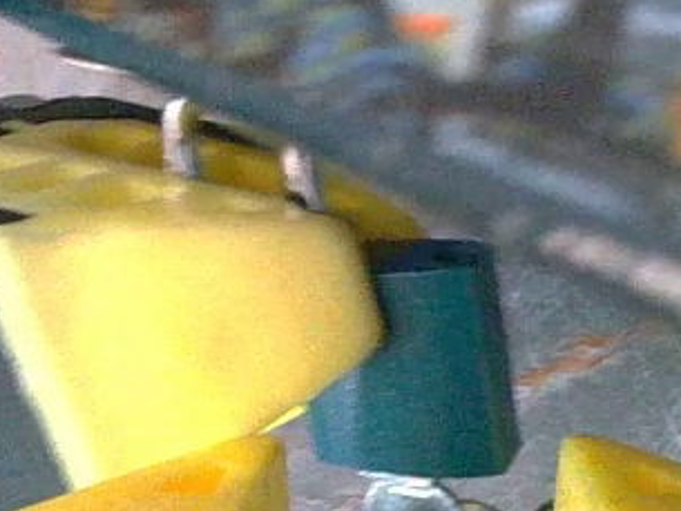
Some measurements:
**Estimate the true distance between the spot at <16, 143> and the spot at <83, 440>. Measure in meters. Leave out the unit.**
0.044

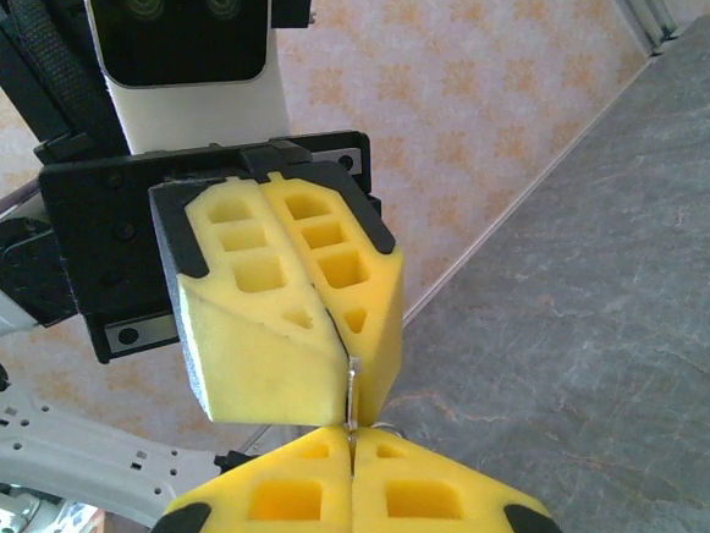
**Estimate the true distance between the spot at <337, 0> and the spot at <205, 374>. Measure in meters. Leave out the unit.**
0.627

